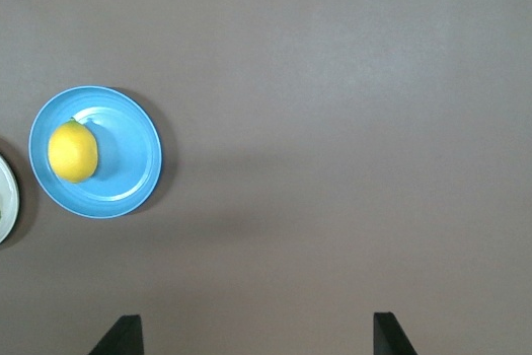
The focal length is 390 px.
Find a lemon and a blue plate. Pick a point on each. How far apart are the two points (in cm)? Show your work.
Lemon: pixel (72, 143), depth ~ 54.1 cm
Blue plate: pixel (124, 180), depth ~ 59.7 cm
Offset in the image plane ~ 7.1 cm
Depth offset = 59.7 - 54.1 = 5.6 cm
Distance = sqrt(offset in the image plane**2 + depth offset**2) = sqrt(7.1**2 + 5.6**2) = 9.0 cm
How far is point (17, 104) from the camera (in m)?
0.59
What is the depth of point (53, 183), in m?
0.59
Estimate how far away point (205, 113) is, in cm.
58.6
